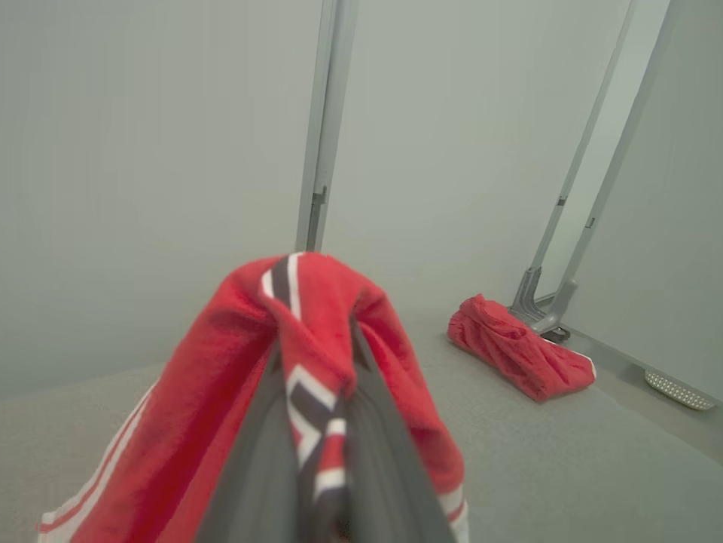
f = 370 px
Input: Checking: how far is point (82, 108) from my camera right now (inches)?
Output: Approx. 17.6 inches.
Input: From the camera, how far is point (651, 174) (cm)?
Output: Approx. 113.4 centimetres.
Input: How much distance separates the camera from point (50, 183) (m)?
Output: Approx. 0.451 metres.
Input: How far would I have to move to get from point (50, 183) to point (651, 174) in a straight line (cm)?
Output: Approx. 143.1 centimetres.
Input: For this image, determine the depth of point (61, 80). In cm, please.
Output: Approx. 42.2 centimetres.
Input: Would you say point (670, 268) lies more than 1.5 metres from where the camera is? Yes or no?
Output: No.
